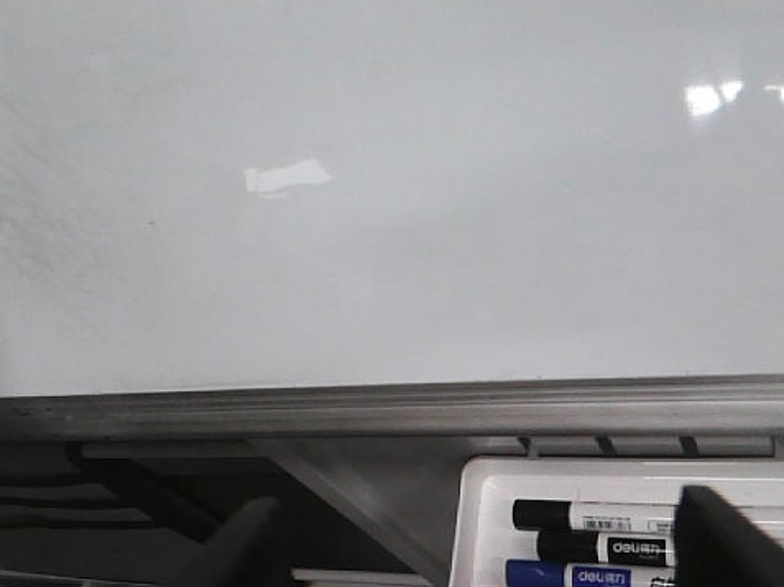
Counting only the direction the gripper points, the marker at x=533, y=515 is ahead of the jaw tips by 10.3 inches.
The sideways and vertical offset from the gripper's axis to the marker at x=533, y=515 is 1.3 inches right and 6.6 inches down.
